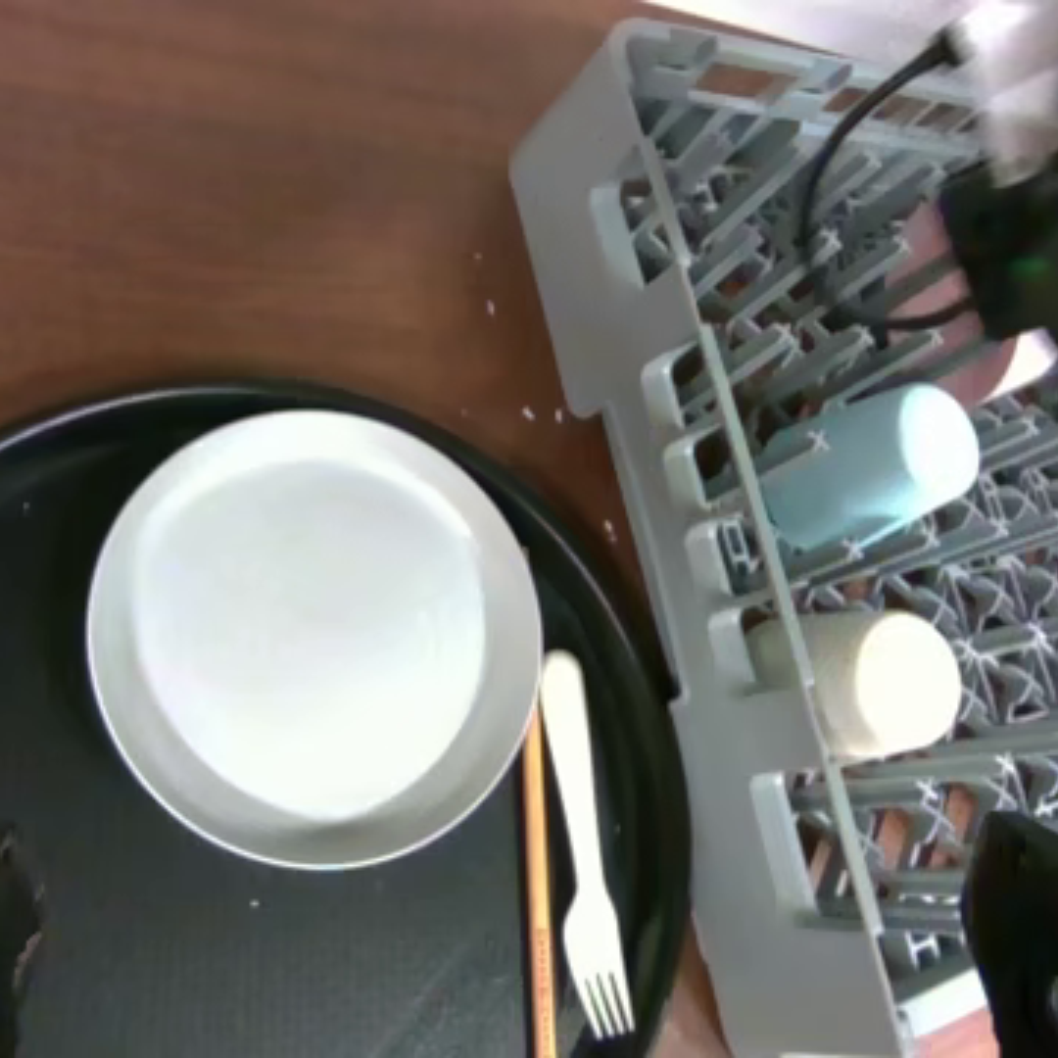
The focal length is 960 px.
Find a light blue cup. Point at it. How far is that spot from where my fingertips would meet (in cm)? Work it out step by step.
Where the fingertips would meet: at (501, 868), depth ≈ 9.5 cm
Light blue cup: at (871, 465), depth ≈ 44.8 cm
Forward = object depth − fingertip depth = 44.8 − 9.5 = 35.3 cm
Right of the fingertips ≈ 17.1 cm
Down from the fingertips ≈ -6.4 cm
Straight-line distance = √(forward² + right² + down²) = √(35.3² + 17.1² + (-6.4)²) = 39.7 cm
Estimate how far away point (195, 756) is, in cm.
36.6
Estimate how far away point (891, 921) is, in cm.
47.0
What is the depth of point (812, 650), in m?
0.413
